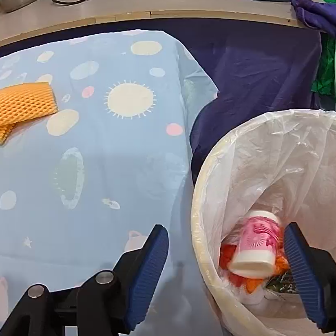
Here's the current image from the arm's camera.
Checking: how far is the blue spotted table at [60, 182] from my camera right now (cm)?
24.5 cm.
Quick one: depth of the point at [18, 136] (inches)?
11.3 in.
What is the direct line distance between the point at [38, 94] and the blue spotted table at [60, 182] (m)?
0.135 m.
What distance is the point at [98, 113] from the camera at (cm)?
29.7 cm.
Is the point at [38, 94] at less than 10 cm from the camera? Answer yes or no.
No.
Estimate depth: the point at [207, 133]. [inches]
31.6 in.
